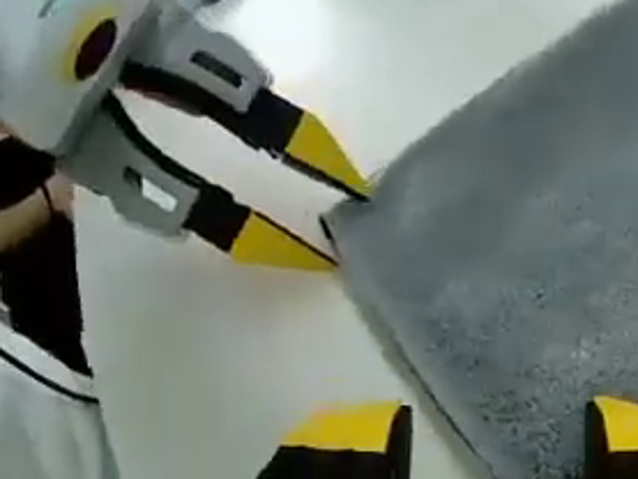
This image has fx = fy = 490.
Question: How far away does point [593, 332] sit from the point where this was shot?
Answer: 13.8 cm

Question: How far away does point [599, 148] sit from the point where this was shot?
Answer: 17.2 cm

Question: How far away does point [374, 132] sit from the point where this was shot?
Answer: 26.8 cm

